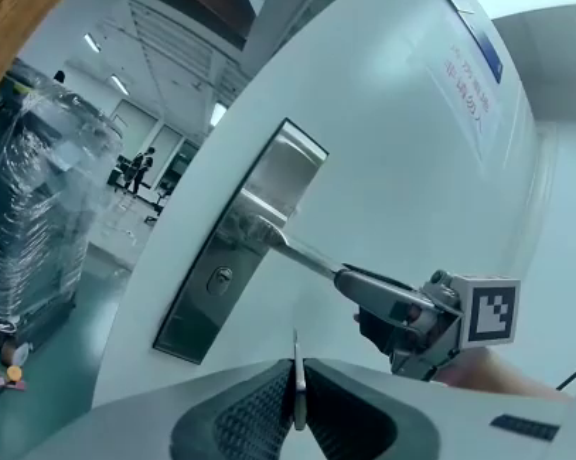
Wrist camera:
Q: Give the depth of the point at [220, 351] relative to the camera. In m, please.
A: 0.266 m.
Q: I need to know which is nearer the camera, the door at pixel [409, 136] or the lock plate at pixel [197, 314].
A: The lock plate.
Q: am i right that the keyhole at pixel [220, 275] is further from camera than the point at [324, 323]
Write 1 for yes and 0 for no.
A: 0
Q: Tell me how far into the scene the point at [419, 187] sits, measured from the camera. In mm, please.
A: 339 mm.
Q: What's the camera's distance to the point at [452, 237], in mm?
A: 391 mm.
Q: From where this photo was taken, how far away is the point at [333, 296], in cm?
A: 31.2 cm.
